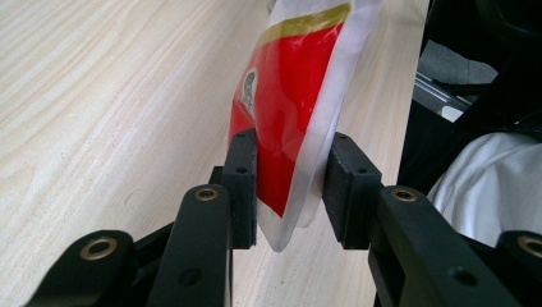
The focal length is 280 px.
the bag at pixel (288,96)/the point at (164,160) farther from lens - the point at (164,160)
the point at (154,63)/the point at (31,244) farther from lens - the point at (154,63)
the point at (174,255)/the point at (421,179) farther from lens - the point at (421,179)
the point at (88,134)/the point at (304,166) farther from lens - the point at (88,134)
